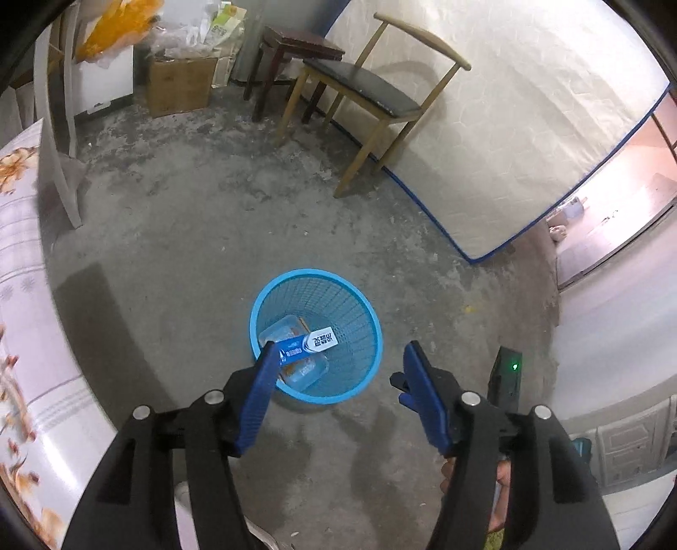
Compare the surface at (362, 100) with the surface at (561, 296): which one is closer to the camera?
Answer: The surface at (362, 100).
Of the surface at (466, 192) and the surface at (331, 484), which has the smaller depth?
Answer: The surface at (331, 484).
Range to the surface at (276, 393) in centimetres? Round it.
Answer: 58 cm.
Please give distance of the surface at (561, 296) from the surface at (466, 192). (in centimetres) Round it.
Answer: 198 cm.
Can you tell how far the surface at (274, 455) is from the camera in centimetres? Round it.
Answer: 51 cm.
